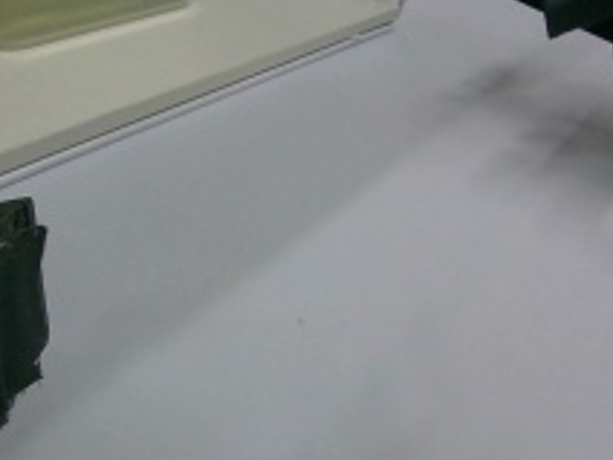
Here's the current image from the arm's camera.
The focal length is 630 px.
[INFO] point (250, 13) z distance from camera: 13.7 inches.
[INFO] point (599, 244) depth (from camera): 11.3 inches.
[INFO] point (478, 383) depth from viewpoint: 8.2 inches.
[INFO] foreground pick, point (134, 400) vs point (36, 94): Point (134, 400).
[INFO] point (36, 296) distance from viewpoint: 3.2 inches.
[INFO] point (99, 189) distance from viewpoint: 9.1 inches.
